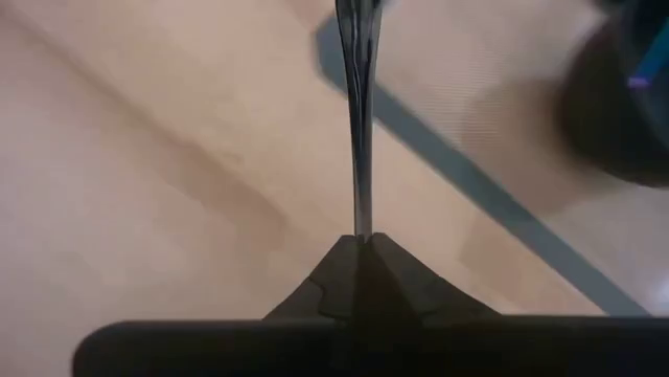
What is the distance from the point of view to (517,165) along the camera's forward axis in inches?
9.99

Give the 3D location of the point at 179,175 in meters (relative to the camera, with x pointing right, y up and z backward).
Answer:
(-0.082, 0.008, -0.181)

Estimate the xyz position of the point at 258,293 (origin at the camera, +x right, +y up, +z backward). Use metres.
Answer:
(-0.039, -0.055, -0.179)

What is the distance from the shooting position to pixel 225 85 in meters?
0.200

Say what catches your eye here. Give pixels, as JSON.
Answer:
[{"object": "thin dark utensil", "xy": [356, 125]}]

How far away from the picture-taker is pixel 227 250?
0.588 ft

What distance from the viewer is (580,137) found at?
0.847 ft

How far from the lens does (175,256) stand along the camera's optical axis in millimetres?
171

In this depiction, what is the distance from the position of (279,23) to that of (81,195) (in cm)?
15.3

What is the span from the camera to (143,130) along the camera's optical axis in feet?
0.592

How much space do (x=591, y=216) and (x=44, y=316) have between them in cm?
35.4

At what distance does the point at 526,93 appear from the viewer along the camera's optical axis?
0.274 metres

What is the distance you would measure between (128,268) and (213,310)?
46mm

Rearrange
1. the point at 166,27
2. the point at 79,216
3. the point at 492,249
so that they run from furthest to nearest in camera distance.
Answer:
1. the point at 492,249
2. the point at 166,27
3. the point at 79,216

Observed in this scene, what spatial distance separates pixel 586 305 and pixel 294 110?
0.817 feet

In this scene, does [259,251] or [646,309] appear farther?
[646,309]

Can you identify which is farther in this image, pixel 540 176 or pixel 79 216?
pixel 540 176

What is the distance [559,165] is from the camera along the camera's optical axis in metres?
0.266
